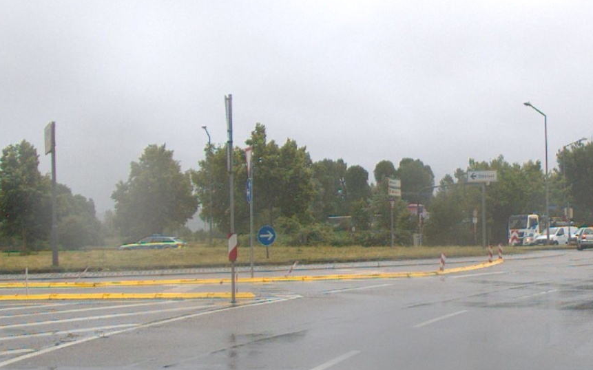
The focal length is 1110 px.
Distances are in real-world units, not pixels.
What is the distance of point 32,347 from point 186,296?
8.08 metres

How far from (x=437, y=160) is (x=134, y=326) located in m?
30.1

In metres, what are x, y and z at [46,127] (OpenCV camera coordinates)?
(-7.18, -1.58, 33.34)

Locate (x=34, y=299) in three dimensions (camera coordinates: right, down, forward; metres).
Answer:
(-5.01, 2.11, 22.05)

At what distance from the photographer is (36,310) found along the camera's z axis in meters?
19.6

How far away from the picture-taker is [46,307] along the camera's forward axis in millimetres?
20427

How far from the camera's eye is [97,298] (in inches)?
870

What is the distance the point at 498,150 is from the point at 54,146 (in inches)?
761

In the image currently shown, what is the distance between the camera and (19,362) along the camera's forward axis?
12.5 meters

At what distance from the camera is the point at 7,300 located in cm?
2198

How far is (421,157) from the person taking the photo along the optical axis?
45.1 m

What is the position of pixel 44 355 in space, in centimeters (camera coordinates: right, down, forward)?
(-286, 186, 1306)

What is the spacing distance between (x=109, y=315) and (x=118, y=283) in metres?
8.53

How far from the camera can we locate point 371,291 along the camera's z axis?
23.2 m

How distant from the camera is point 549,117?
4449 cm

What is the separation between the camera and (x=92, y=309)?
64.7ft
